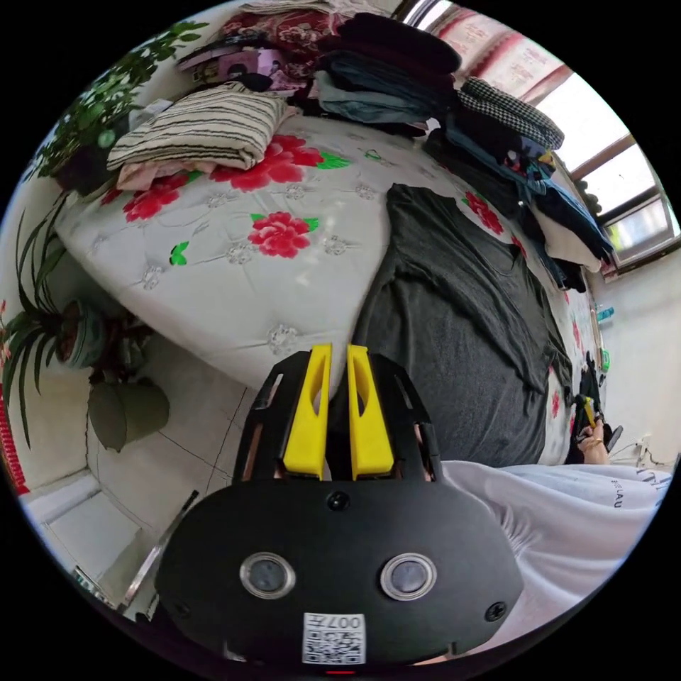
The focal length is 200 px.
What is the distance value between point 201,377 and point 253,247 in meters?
1.046

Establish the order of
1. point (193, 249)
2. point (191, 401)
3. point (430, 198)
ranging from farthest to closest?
point (191, 401)
point (430, 198)
point (193, 249)

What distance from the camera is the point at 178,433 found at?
0.861 metres

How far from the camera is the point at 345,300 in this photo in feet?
0.837

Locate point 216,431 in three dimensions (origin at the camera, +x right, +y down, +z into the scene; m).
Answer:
(-0.722, 0.487, 0.927)

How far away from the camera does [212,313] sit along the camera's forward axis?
0.683ft

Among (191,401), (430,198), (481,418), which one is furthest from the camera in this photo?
(191,401)

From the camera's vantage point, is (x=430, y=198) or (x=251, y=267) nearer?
(x=251, y=267)

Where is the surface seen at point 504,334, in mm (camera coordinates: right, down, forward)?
(337, -22, 337)

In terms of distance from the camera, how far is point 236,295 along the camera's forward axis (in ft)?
0.712

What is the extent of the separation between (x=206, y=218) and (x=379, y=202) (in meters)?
0.297

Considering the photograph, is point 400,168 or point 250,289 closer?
point 250,289

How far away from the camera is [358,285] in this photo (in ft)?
0.872

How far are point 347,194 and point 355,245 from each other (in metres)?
0.119

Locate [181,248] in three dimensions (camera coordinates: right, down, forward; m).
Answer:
(-0.227, -0.135, 0.205)

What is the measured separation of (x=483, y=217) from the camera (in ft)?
1.390

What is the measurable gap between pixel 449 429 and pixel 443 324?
0.162 metres

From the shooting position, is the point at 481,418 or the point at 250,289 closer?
the point at 250,289

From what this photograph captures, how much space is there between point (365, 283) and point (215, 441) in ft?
3.876

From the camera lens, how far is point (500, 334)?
1.072ft

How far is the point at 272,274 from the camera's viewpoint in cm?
23.4

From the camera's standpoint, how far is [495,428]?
0.945 feet

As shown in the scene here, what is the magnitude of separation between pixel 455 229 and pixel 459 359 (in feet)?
0.906
